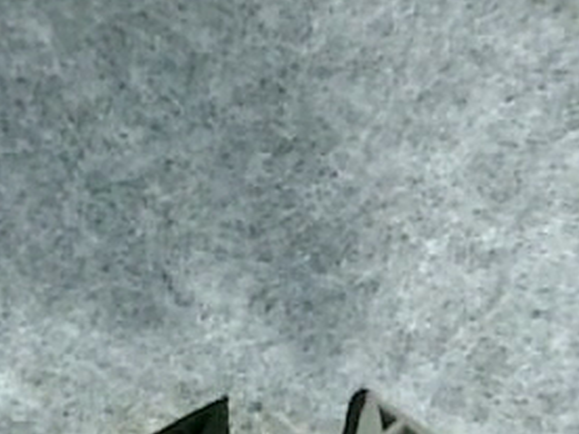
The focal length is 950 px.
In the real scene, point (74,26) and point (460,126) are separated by 0.05 m, point to point.
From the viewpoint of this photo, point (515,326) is 0.13 m away.
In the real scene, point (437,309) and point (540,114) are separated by 0.03 m, point to point.
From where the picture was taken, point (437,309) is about 0.13 m away.
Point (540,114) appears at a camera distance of 0.13 m.
